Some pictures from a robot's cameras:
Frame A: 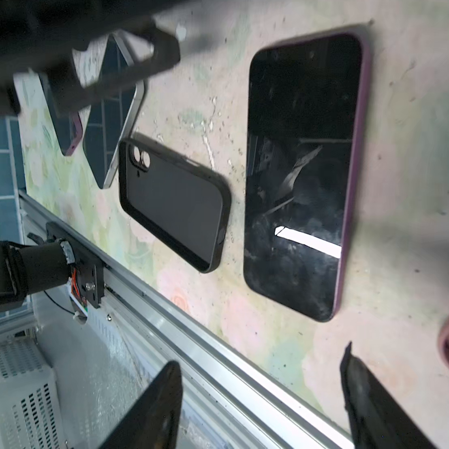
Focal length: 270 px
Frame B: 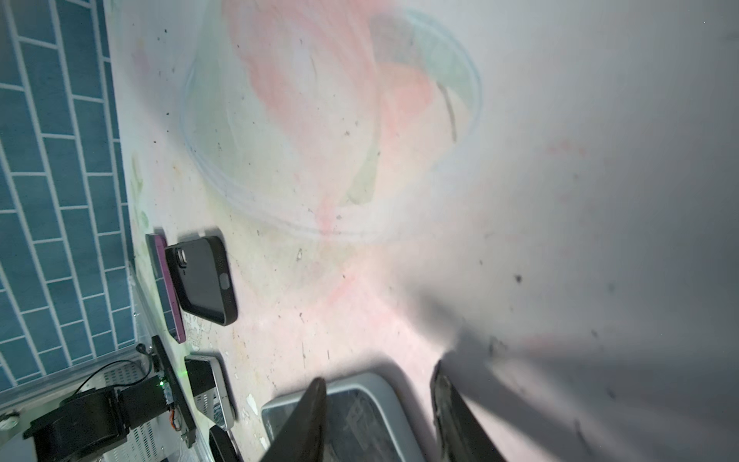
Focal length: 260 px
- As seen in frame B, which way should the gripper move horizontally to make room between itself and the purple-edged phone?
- Right
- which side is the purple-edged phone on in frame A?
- Right
